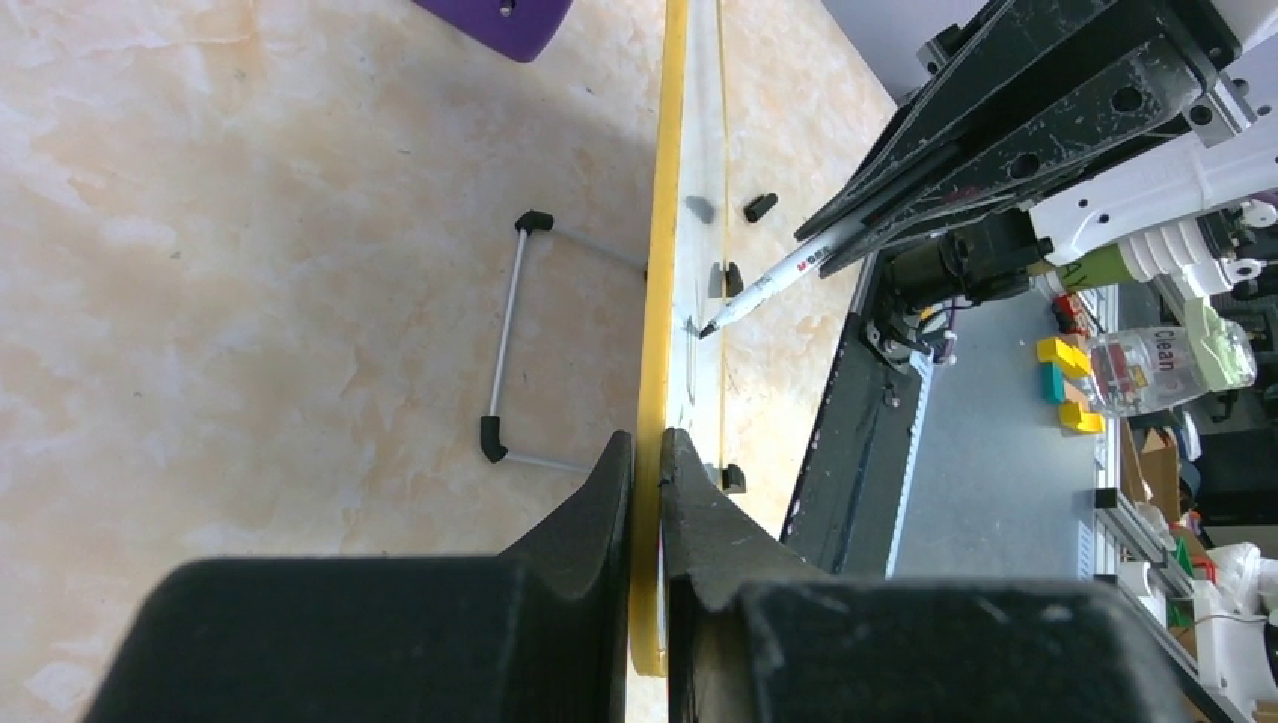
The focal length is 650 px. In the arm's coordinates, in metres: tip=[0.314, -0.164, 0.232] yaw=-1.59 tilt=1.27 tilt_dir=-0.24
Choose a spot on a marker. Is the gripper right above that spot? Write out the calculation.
Marker: pixel (805, 259)
Spot straight below the gripper: (395, 519)
Gap right in the picture ≈ 0.094 m
Gap up in the picture ≈ 0.090 m
Picture right, in the arm's axes = (cos(yaw), sin(yaw)) = (cos(-1.59), sin(-1.59)) = (-0.019, -1.000)
Picture up, in the arm's axes = (-sin(yaw), cos(yaw)) = (1.000, -0.019)
Move = gap right × picture right + gap up × picture up = 0.094 × (-0.019, -1.000) + 0.090 × (1.000, -0.019) = (0.088, -0.096) m
Goal = tip + move = (0.314, -0.164) + (0.088, -0.096) = (0.402, -0.260) m
Distance to move = √(0.088² + (-0.096)²) = 0.130 m
Lined up (within 0.02 m)? 0.130 ≥ 0.02, so no
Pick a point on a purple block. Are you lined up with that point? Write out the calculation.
Purple block: pixel (517, 36)
Spot straight below the gripper: (395, 519)
Gap right in the picture ≈ 0.029 m
Gap up in the picture ≈ 0.296 m
Picture right, in the arm's axes = (cos(yaw), sin(yaw)) = (cos(-1.59), sin(-1.59)) = (-0.019, -1.000)
Picture up, in the arm's axes = (-sin(yaw), cos(yaw)) = (1.000, -0.019)
Move = gap right × picture right + gap up × picture up = 0.029 × (-0.019, -1.000) + 0.296 × (1.000, -0.019) = (0.295, -0.035) m
Goal = tip + move = (0.314, -0.164) + (0.295, -0.035) = (0.609, -0.199) m
Distance to move = √(0.295² + (-0.035)²) = 0.297 m
Lined up (within 0.02 m)? 0.297 ≥ 0.02, so no
